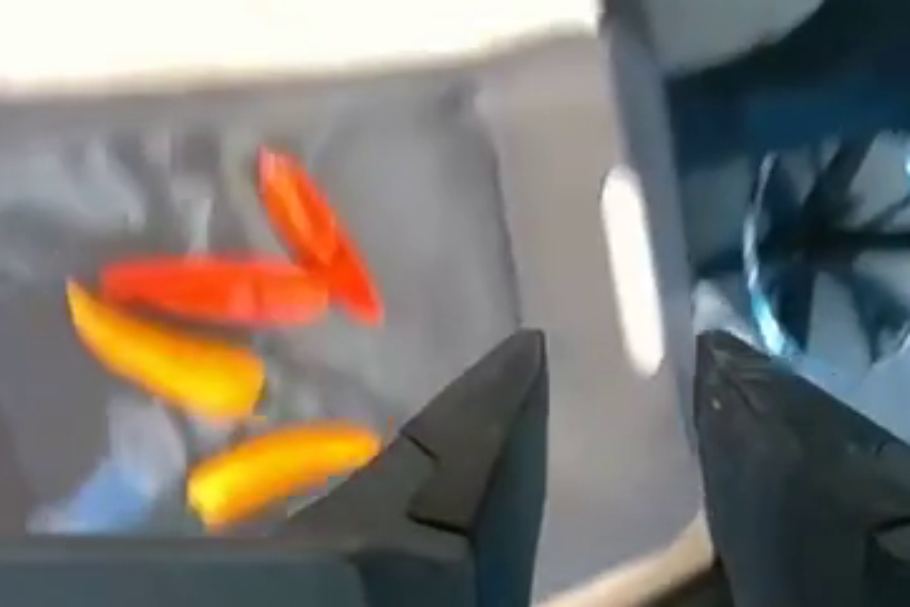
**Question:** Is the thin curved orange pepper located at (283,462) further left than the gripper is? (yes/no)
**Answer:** yes

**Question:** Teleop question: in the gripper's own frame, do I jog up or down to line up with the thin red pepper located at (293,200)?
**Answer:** down

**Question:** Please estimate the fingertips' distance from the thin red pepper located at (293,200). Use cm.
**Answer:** about 16.8 centimeters

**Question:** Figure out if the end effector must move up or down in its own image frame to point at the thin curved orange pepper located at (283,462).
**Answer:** down

